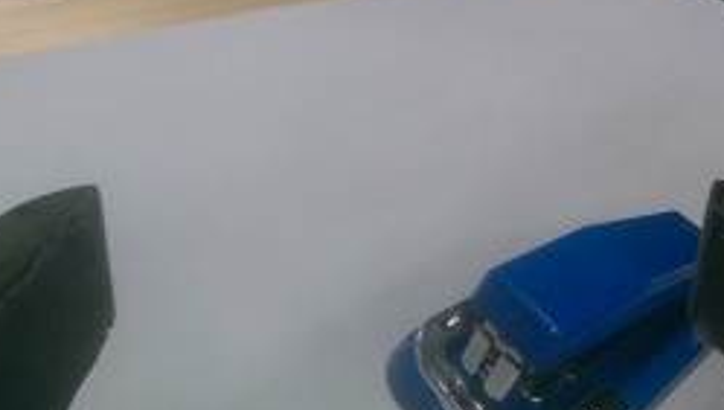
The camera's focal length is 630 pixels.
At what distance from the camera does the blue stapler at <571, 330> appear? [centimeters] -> 15.0
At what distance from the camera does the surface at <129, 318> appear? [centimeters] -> 19.3
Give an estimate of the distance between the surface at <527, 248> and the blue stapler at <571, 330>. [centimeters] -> 10.4
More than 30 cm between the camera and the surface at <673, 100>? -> Yep.
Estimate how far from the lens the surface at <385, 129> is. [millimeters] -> 290
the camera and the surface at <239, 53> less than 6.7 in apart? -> Nope.
